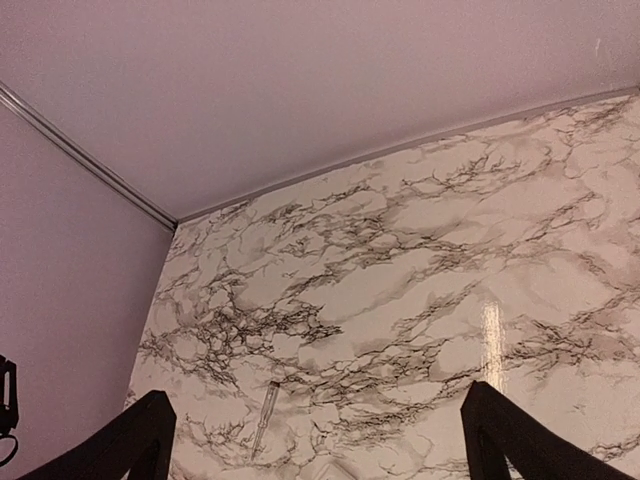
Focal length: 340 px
### How far off is the spot at <329, 188> from whoever took this picture? Answer in m. Digits only.
0.645

### The spot at <333, 405> vs the spot at <488, 129>, which is nearer the lens?
spot at <333, 405>

### How far do you reckon the spot at <402, 449> is from the spot at <333, 405>? Answer in m. Digits only.
0.113

### Range to the spot at <369, 439>? Answer in m. Digits only.
0.368

### The spot at <410, 148> is how far from the camera? Answer in m. Digits only.
0.582

### In the actual world, the spot at <198, 442> is how far from the spot at <410, 148>? Answer in m. Digits only.
0.633

### How far away does the spot at <402, 449> sit from the point where this was shot? Answer in m. Digits only.
0.341

### How far does the camera sit from the spot at <198, 442>? Answer in m. Digits only.
0.498

